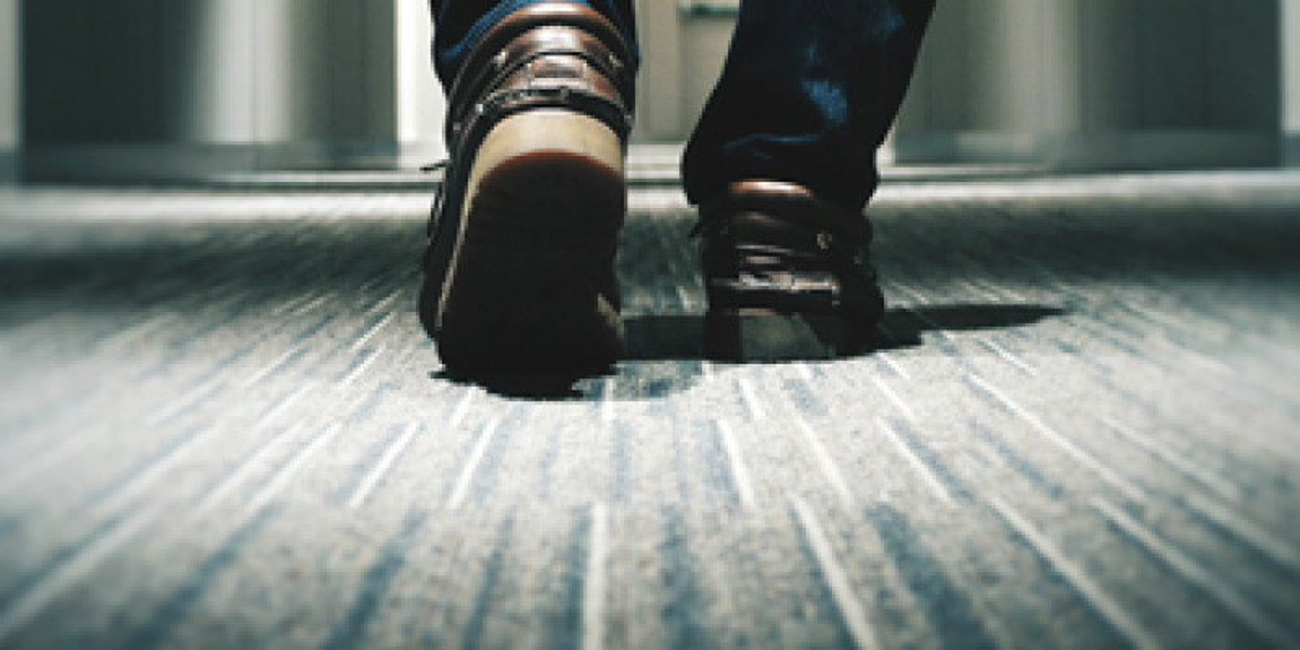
**dist the brown leather boot at pixel (785, 275) to the boot sole at pixel (538, 252) in millimetres? Roughly is fine.**
189 millimetres.

**If I'm looking through this camera, how far away is the boot sole at pixel (538, 252) in millimetres? Roughly is fine.**
973 millimetres.

**Any idea how wide the brown leather boot at pixel (785, 275) is in millimetres? Roughly is fine.**
123 millimetres.

